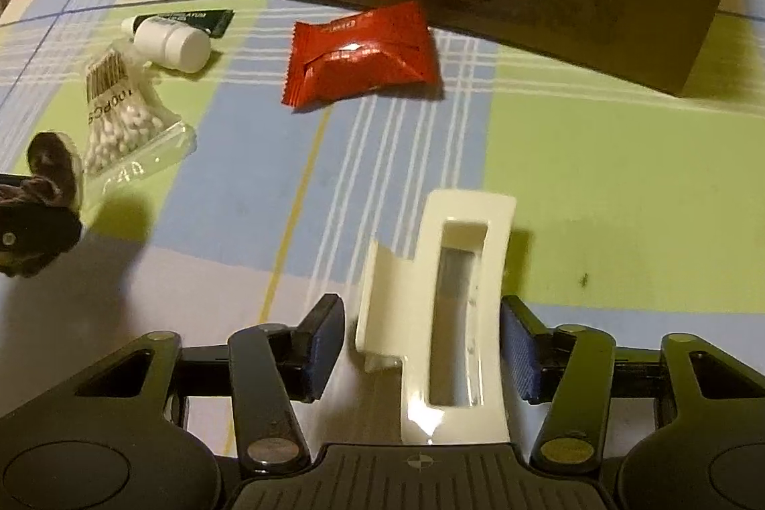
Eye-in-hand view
Query: Which side of the small white bottle at 169,44, left or right from the camera's view, is farther from the red packet at 359,53 for a hand to reach in?
1) right
2) left
Result: 2
Query: In a left-right flipped copy of this picture, which side would the red packet at 359,53 be on relative to the small white bottle at 169,44, left or right?
1) left
2) right
Result: 1
